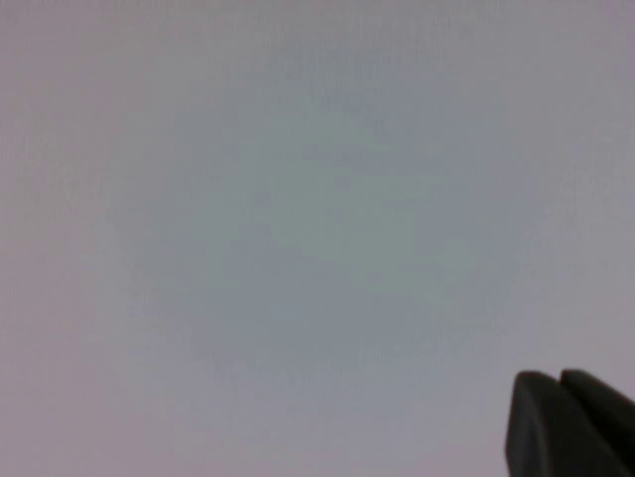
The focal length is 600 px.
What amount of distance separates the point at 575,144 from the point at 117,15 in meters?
0.24

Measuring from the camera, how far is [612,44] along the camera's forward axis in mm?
300

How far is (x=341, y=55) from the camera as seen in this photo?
30.8cm

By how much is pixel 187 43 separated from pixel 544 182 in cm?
19.8

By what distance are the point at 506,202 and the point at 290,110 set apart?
0.403 feet

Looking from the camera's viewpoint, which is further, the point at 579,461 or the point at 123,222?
the point at 123,222

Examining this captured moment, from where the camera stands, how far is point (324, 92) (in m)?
0.31

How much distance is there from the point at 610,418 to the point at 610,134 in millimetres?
253

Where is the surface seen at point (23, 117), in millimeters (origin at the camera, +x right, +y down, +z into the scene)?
(-153, -68, 324)

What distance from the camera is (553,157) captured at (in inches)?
12.22

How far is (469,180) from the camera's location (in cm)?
31.4

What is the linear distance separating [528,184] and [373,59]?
103 millimetres

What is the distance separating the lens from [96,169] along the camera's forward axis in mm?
327

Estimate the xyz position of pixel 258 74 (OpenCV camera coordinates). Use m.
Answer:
(-0.027, -0.089, 0.312)

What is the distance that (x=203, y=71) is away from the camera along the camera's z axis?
31.4 cm

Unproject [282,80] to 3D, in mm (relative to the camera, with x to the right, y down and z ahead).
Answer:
(-14, -85, 312)

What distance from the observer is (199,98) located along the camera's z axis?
316mm

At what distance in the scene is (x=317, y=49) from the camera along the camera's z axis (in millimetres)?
309

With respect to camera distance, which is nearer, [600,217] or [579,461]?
[579,461]

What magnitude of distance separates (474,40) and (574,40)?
49 millimetres
